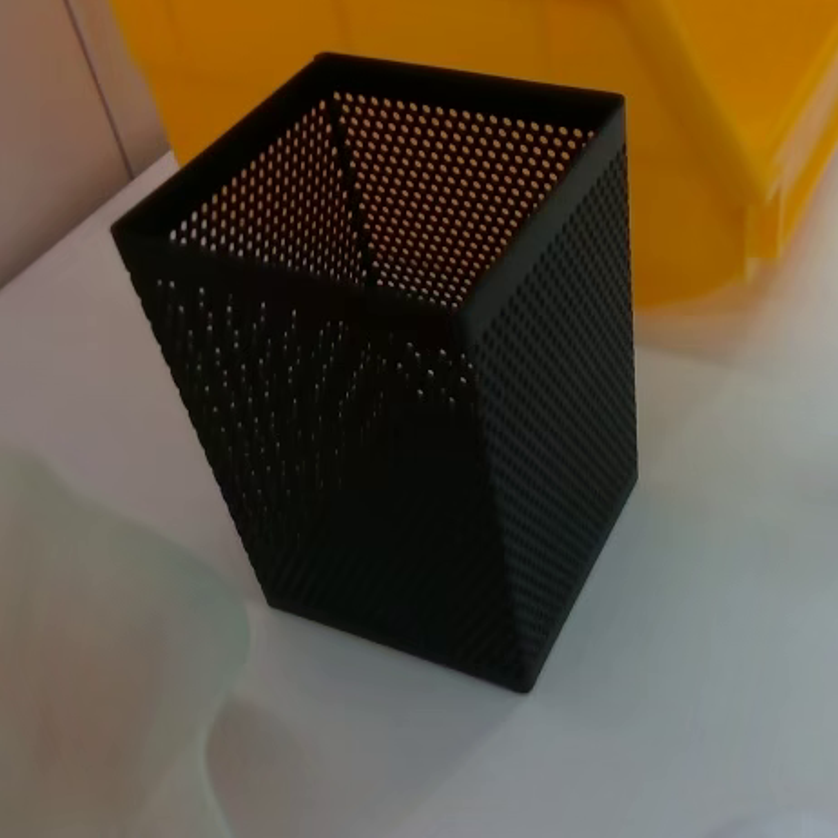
how wide the pen holder @ (401,423) is? (Unit: cm)
10.1 centimeters
Which object, the pen holder @ (401,423) or the yellow can @ (708,77), has more distance to the camera?
the yellow can
